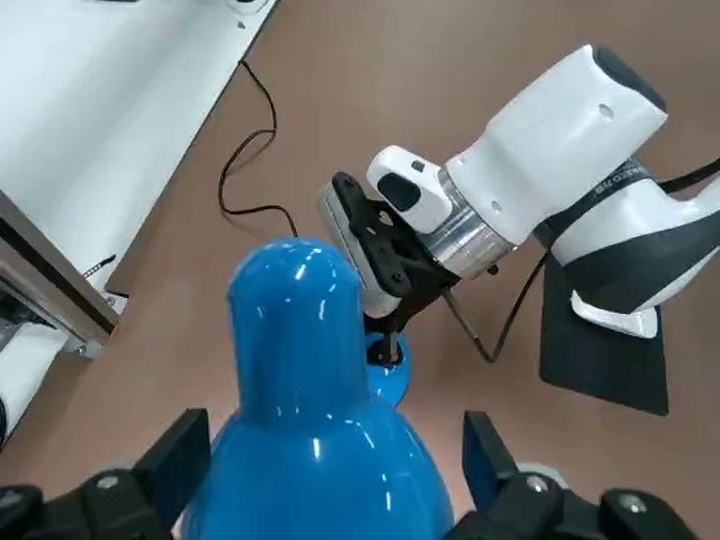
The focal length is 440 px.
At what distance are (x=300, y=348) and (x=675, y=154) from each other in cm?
82.4

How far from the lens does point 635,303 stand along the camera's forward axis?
348 mm

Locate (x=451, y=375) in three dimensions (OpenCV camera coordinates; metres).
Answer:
(0.104, 0.114, 0.505)

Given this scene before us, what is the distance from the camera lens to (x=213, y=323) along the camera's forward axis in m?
0.502

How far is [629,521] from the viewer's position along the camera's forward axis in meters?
0.084

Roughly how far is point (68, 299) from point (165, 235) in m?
0.177

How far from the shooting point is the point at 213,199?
580mm

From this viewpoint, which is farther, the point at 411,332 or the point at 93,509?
the point at 411,332

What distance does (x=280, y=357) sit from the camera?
0.147 m

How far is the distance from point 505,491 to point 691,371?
589mm

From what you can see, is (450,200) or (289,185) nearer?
(450,200)

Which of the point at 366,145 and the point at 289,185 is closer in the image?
the point at 289,185

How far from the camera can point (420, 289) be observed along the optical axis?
0.340m

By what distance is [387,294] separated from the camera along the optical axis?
28.4cm

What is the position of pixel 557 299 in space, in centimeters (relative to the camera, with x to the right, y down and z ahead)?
(25.3, 3.0, 56.3)

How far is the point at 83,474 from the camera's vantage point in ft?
1.373

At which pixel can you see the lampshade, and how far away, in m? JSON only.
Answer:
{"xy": [322, 451], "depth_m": 0.144}

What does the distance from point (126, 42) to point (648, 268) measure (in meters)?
0.803
